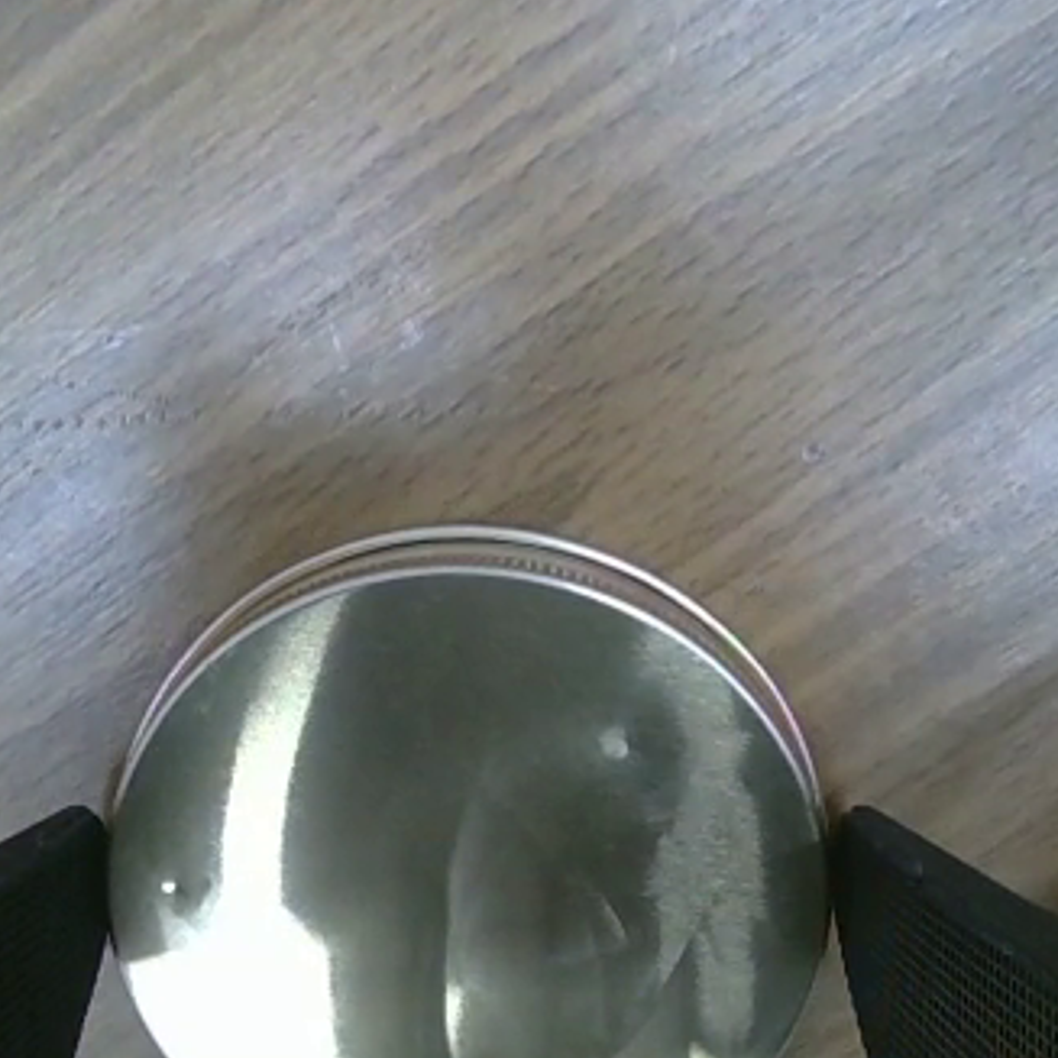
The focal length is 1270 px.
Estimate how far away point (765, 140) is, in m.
0.128
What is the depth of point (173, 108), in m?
0.127
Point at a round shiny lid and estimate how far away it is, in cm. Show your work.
Position in the image: (470, 862)
Edge pixels: (111, 865), (826, 865)
Apparent size = 826 - 111 = 715 px
Physical size ≈ 8.0 cm
Depth = focal length · physical size / apparent size = 1270 · 8.0 / 715 = 14.2 cm
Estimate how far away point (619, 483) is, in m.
0.139
